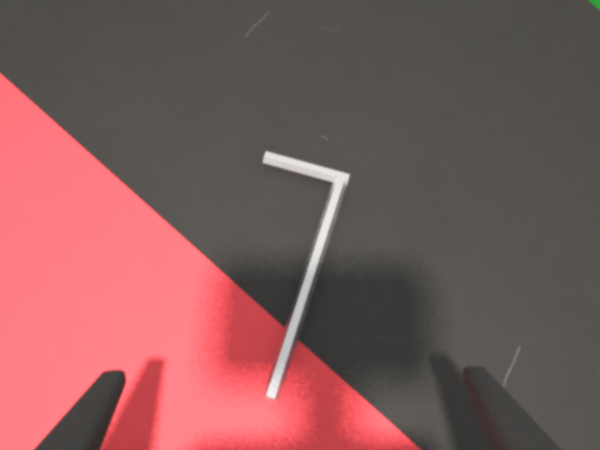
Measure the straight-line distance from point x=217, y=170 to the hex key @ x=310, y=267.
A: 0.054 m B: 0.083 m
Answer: A
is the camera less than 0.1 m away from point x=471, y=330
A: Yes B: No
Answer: B
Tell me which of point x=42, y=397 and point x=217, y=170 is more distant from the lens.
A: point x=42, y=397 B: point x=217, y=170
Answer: B
